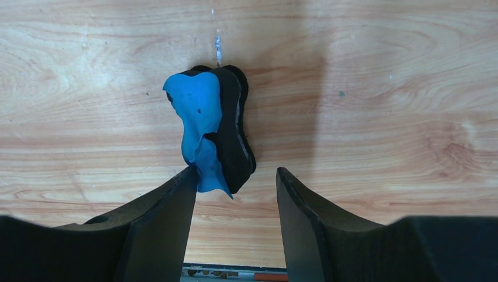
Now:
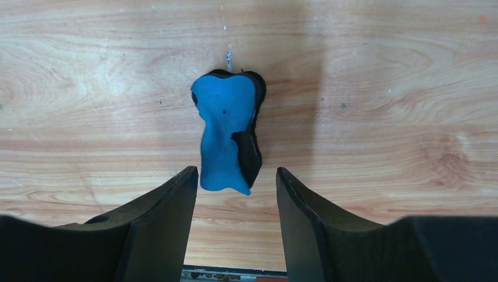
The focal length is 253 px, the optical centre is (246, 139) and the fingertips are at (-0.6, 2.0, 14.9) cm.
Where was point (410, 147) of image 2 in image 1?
[413, 136]
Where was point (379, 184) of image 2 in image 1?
[380, 176]
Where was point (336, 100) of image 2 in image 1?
[334, 88]
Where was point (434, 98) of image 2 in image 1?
[439, 84]
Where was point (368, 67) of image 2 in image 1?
[367, 51]
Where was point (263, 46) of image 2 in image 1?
[254, 31]
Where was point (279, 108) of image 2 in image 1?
[274, 97]
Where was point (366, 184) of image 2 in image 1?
[366, 177]
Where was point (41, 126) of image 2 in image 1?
[23, 122]
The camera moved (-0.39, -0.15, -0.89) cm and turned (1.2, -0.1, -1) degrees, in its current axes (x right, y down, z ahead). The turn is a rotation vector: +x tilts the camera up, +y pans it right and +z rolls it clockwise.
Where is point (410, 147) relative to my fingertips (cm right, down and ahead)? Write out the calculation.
Match in image 1: (413, 136)
Lens distortion: small
Without the rotation = (413, 136) rotated by (-1.2, 0.1, 1) degrees = (414, 144)
Shift in x = 414 − 410 = 4 px, too small to triangulate
Estimated depth ≈ 15.5 cm
Right of the camera ≈ 10.2 cm
Down from the camera ≈ 0.5 cm
Offset = (right, down, depth) − fingertips = (10.2, 0.5, 15.5) − (-0.6, 2.0, 14.9) = (10.8, -1.5, 0.6) cm
Between the fingers? no
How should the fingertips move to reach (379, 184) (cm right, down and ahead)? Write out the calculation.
Match in image 1: (380, 176)
Lens distortion: small
Without the rotation = (380, 176) rotated by (-1.2, 0.1, 1) degrees = (380, 184)
Shift in x = 380 − 379 = 1 px, too small to triangulate
Estimated depth ≈ 17.0 cm
Right of the camera = (x − centre x) × depth / focal length = (379 − 246) × 17.0 / 253 = 8.9 cm
Down from the camera = (y − centre y) × depth / focal length = (184 − 139) × 17.0 / 253 = 3.0 cm
Offset = (right, down, depth) − fingertips = (8.9, 3.0, 17.0) − (-0.6, 2.0, 14.9) = (9.5, 1.0, 2.1) cm
Between the fingers? no
